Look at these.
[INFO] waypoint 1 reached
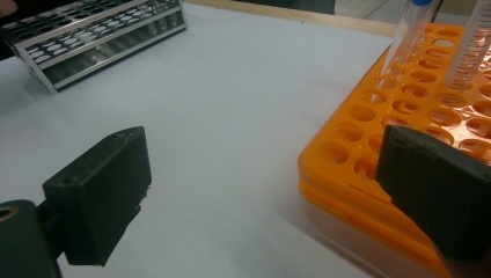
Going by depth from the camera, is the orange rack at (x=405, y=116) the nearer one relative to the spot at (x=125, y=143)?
no
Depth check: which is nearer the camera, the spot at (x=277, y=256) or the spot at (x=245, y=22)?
the spot at (x=277, y=256)
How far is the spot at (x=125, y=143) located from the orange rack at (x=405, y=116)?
about 17.3 cm
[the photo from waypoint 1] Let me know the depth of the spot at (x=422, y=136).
about 7.6 cm
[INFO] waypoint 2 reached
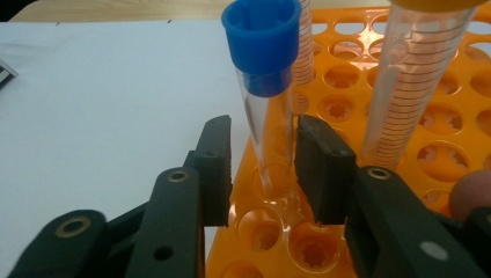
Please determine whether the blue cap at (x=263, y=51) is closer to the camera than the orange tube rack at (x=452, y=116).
yes
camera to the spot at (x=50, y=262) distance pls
about 4.5 cm
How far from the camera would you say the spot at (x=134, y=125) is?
about 22.2 cm
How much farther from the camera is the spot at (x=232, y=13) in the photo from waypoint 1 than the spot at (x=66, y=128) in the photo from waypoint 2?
25.1 cm
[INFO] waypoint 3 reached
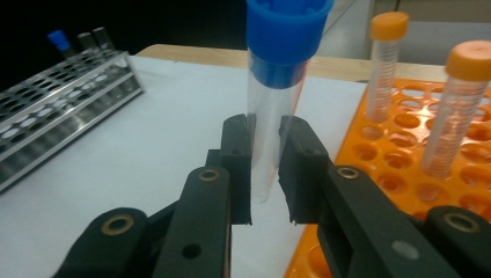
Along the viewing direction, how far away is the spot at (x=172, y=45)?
about 63.3 cm
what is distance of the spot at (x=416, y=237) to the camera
about 5.0 cm
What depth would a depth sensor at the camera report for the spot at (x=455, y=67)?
about 12.0 cm
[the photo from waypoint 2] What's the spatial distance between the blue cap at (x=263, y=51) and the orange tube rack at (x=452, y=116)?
about 11.4 cm
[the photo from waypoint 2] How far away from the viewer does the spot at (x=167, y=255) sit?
about 4.9 cm
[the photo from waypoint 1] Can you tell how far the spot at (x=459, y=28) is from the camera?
about 25.1 cm
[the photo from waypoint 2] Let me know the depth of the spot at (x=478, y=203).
about 6.9 cm
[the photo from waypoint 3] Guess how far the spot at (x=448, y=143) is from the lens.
about 14.7 cm
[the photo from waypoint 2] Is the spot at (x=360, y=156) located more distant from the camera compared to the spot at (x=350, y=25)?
no
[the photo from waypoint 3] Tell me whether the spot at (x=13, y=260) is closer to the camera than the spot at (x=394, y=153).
no
